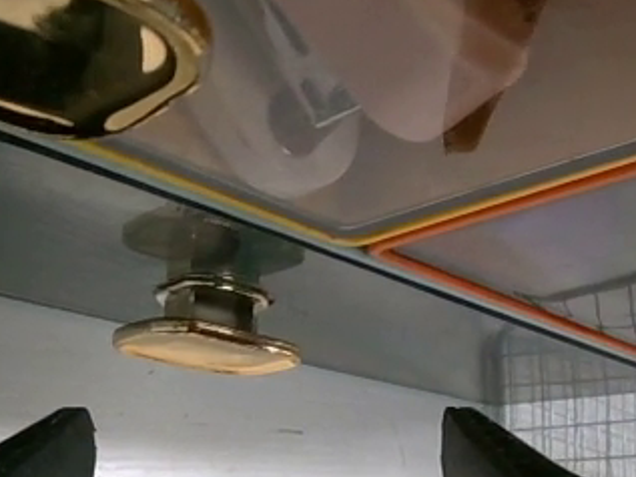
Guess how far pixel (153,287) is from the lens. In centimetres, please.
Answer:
Close to 16.3 centimetres.
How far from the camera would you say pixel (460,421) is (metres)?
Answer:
About 0.130 metres from the camera.
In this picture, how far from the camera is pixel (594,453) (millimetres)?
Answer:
270 millimetres or so.
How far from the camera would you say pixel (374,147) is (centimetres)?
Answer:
It's about 10.6 centimetres away.
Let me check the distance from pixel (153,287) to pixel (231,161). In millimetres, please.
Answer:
About 61 millimetres apart.
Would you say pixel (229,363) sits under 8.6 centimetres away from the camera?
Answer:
No.
